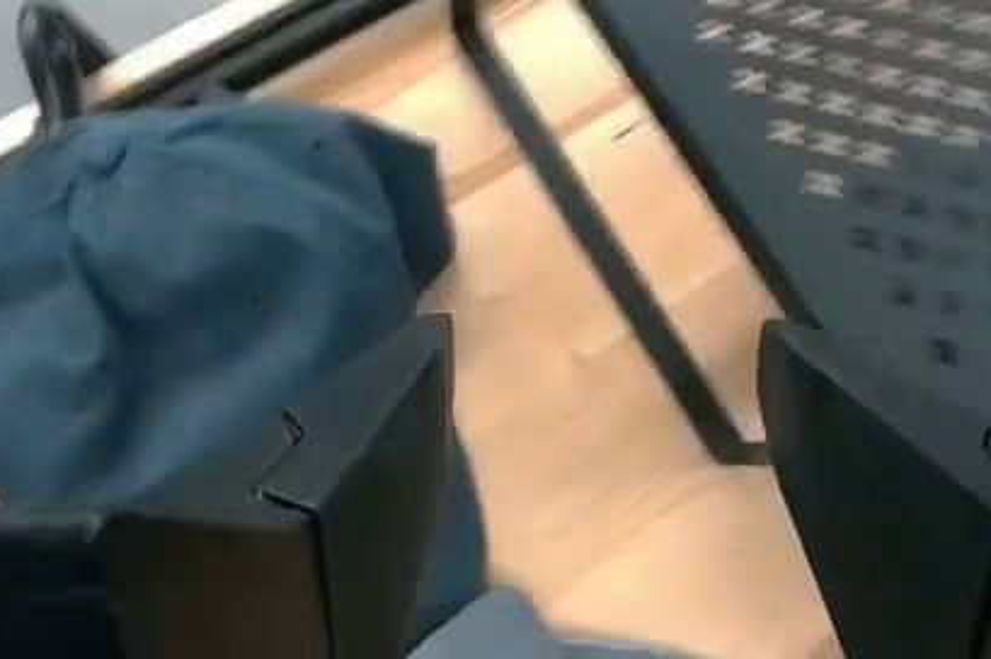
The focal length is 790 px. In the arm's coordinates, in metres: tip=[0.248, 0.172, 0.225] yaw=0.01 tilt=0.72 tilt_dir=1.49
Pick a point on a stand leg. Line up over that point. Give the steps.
Stand leg: at (582, 224)
Spot straight below the gripper: (519, 477)
Error right in the image ≈ 0.027 m
Error up in the image ≈ 0.111 m
Image right, in the arm's axes = (cos(yaw), sin(yaw)) = (cos(0.01), sin(0.01)) = (1.000, 0.010)
Image up, in the arm's axes = (-sin(yaw), cos(yaw)) = (-0.010, 1.000)
Move = error right × image right + error up × image up = 0.027 × (1.000, 0.010) + 0.111 × (-0.010, 1.000) = (0.026, 0.111) m
New position = tip + move = (0.248, 0.172) + (0.026, 0.111) = (0.274, 0.283) m
Length of the move = √(0.026² + 0.111²) = 0.114 m
Lined up to begin with (within 0.02 m)? 0.114 ≥ 0.02, so no
